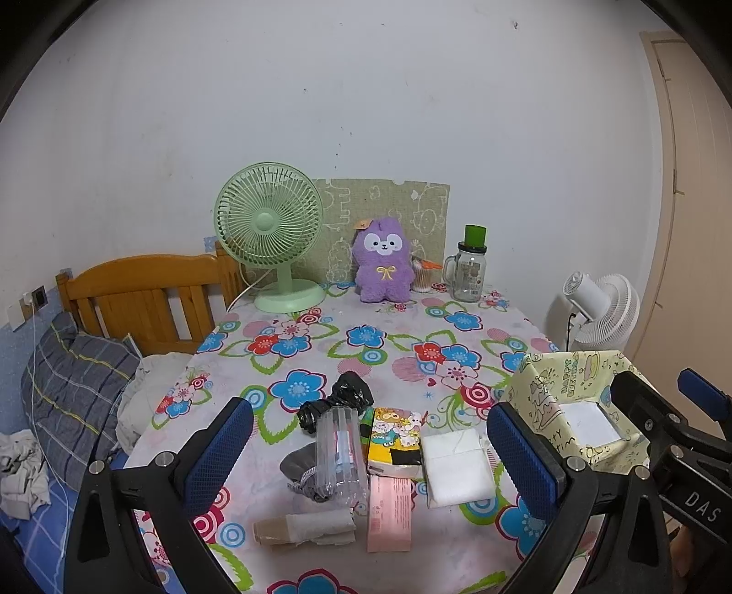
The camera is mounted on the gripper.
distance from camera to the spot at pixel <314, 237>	55.0 centimetres.
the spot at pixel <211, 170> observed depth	61.0 centimetres.
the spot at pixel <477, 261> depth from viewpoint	64.3 centimetres.
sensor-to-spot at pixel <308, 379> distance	42.0 centimetres.
